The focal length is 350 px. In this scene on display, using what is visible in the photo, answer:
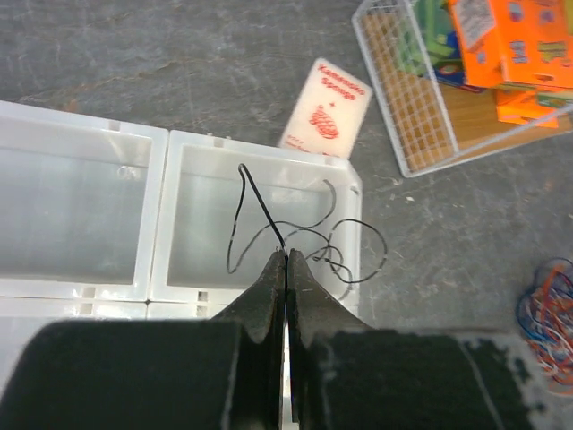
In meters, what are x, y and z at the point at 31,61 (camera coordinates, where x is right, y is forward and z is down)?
(-0.222, 0.297, -0.132)

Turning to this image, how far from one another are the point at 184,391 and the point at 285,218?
0.32 m

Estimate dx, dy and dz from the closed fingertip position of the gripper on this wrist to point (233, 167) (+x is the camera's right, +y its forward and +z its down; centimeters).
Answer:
(-4.7, 14.8, -6.0)

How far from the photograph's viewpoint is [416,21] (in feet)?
1.18

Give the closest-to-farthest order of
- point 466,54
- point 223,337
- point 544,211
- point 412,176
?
point 223,337
point 466,54
point 412,176
point 544,211

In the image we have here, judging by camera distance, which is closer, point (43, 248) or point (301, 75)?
point (43, 248)

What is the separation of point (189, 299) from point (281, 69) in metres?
0.26

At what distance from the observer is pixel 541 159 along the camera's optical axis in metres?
0.48

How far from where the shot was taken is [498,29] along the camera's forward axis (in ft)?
1.02

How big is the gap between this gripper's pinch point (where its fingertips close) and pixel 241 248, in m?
0.19

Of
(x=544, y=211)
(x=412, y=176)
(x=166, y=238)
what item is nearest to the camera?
(x=166, y=238)

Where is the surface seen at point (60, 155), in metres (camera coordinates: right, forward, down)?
(-0.194, 0.291, -0.051)

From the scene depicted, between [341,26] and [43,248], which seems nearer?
[43,248]

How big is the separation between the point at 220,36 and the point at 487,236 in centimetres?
38.2

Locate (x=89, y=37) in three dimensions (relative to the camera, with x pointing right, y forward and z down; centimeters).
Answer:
(-18.4, 31.4, -16.2)

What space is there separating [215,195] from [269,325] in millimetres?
265

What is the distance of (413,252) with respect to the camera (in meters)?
0.39

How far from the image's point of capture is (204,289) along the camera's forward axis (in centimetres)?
23.9

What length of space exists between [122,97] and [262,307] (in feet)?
0.99

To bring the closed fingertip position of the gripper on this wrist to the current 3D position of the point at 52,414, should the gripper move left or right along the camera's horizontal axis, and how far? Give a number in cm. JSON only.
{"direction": "left", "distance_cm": 1.8}

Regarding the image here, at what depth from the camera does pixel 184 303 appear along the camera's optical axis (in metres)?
0.23

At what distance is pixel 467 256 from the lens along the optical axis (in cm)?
41.4

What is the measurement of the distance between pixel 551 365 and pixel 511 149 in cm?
27.2

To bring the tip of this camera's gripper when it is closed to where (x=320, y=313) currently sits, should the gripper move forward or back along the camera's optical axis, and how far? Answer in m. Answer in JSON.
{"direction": "back", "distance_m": 0.066}

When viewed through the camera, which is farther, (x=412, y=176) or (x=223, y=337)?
(x=412, y=176)

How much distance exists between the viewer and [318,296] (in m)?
0.10

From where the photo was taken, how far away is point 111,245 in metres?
0.30
